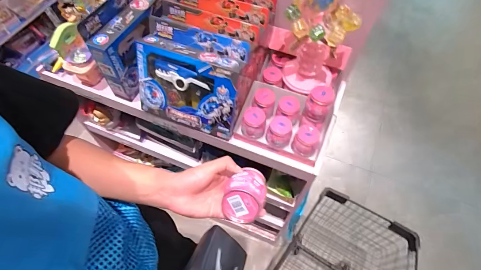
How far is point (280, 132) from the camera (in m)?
0.703
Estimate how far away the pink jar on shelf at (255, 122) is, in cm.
74.2
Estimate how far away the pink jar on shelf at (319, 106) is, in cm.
69.2
